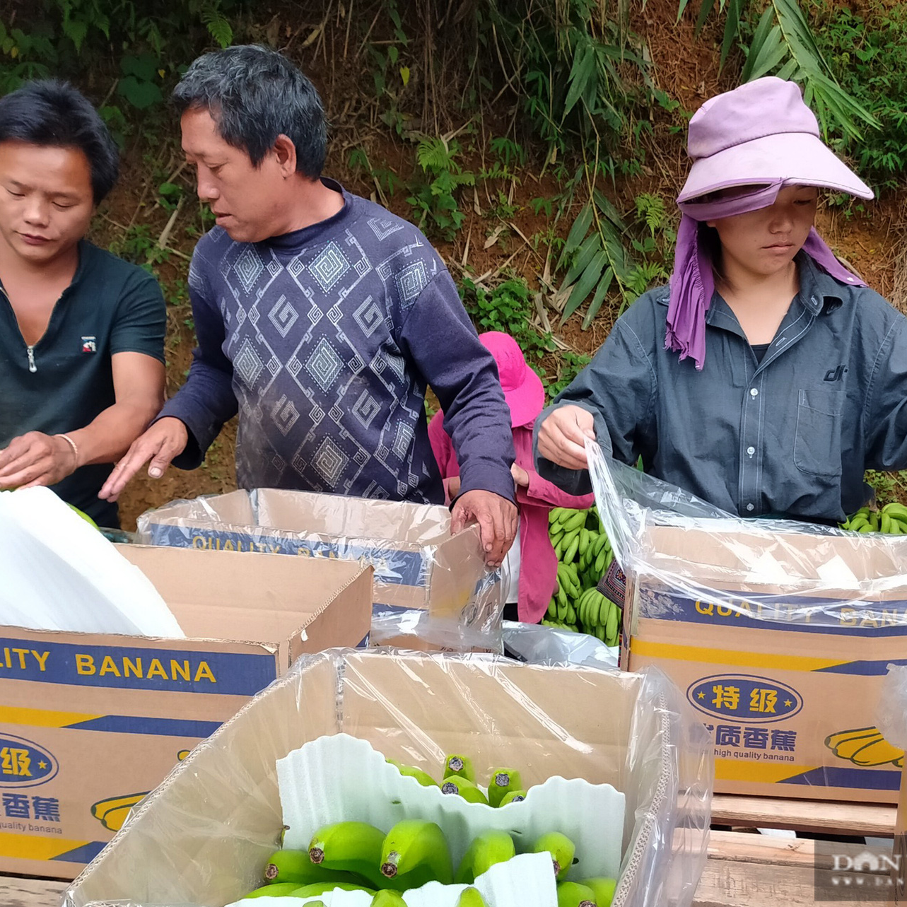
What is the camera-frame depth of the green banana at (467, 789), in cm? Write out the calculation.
Edge pixels: (440, 782), (488, 800)
Actual span across the view ≈ 5.1 cm
Span in the image = √((488 - 440)² + (800 - 782)²) = 51 px
Focal length ≈ 1000 px
Distance from the camera = focal length · actual span / span in the image = 1000 · 5.1 / 51 = 100.0 cm
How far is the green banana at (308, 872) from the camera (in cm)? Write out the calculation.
Edge pixels: (264, 877), (366, 880)
Actual span across the view ≈ 9.7 cm
Span in the image = √((366 - 264)² + (880 - 877)²) = 102 px
Distance from the camera = focal length · actual span / span in the image = 1000 · 9.7 / 102 = 95.1 cm
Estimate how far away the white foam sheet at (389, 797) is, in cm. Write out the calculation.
Edge pixels: (278, 786), (623, 821)
Actual span across the view ≈ 33.2 cm
Span in the image = √((623 - 278)² + (821 - 786)²) = 347 px
Distance from the camera = focal length · actual span / span in the image = 1000 · 33.2 / 347 = 95.7 cm
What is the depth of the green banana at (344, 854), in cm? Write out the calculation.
Edge pixels: (308, 850), (390, 881)
Actual span across the view ≈ 8.1 cm
Span in the image = √((390 - 308)² + (881 - 850)²) = 88 px
Distance from the camera = focal length · actual span / span in the image = 1000 · 8.1 / 88 = 92.0 cm
